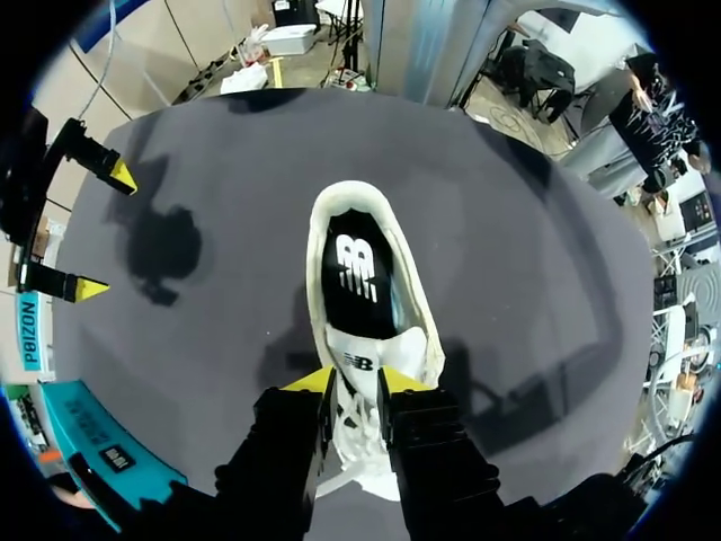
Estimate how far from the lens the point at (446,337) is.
231 mm
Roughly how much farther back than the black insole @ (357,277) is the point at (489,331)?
36 mm
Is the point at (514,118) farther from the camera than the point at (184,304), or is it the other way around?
the point at (514,118)
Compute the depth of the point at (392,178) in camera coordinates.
260 mm
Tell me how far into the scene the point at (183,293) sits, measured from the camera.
234 mm
